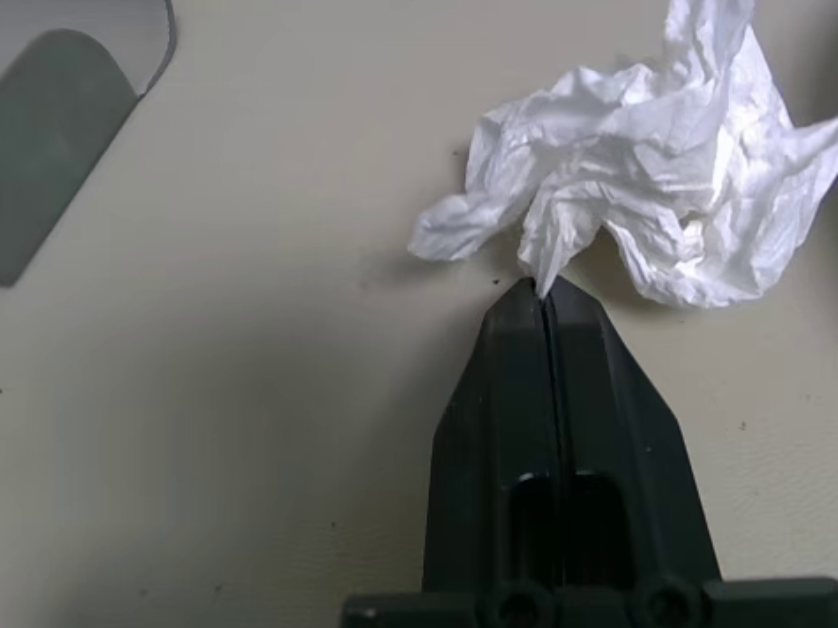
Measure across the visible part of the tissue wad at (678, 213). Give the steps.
Physical span: about 4.9 cm
Opposite edges: (566, 72), (747, 300)
Apparent span = sqrt((747 - 566)^2 + (300 - 72)^2) = 291 px
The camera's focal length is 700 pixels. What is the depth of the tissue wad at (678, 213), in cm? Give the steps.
Depth = focal length * physical span / apparent span = 700 * 4.9 / 291 = 11.8 cm
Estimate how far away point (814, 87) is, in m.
0.158
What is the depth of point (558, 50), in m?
0.168
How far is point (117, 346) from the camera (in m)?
0.128
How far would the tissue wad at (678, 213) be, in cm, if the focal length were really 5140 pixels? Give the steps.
Depth = focal length * physical span / apparent span = 5140 * 4.9 / 291 = 86.5 cm
